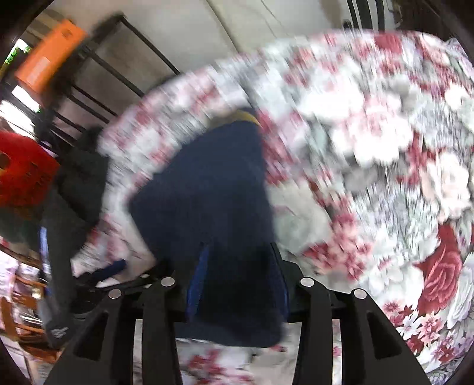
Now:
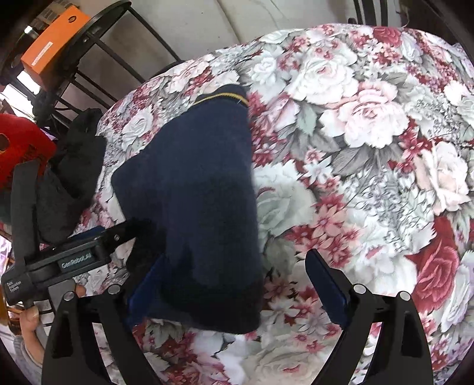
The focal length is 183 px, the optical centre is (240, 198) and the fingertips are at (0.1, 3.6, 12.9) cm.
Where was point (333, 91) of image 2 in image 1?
[341, 107]
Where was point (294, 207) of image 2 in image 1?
[310, 225]
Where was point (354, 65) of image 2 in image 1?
[359, 79]
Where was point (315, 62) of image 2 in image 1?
[321, 78]
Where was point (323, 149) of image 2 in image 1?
[335, 167]
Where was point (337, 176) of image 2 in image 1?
[349, 193]
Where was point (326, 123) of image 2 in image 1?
[336, 141]
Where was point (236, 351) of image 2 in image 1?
[263, 362]
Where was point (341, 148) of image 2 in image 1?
[351, 165]
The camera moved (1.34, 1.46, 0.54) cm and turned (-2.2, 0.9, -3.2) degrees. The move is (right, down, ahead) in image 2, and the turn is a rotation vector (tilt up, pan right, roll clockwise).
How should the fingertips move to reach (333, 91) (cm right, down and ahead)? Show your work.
Same point in image 1: (341, 107)
Lens distortion: too large to triangulate
Depth by eye ≈ 15.0 cm
Right of the camera ≈ 9.9 cm
Down from the camera ≈ -11.3 cm
From the fingertips = (right, down, depth) − fingertips = (9.9, -11.3, 15.0) − (0.1, 3.6, 12.9) = (9.8, -14.9, 2.1) cm
Between the fingers? no
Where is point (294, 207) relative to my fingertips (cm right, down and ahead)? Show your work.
Same point in image 1: (310, 225)
Lens distortion: too large to triangulate
Depth by eye ≈ 15.0 cm
Right of the camera ≈ 4.6 cm
Down from the camera ≈ 0.7 cm
From the fingertips = (right, down, depth) − fingertips = (4.6, 0.7, 15.0) − (0.1, 3.6, 12.9) = (4.5, -2.9, 2.1) cm
Between the fingers? no
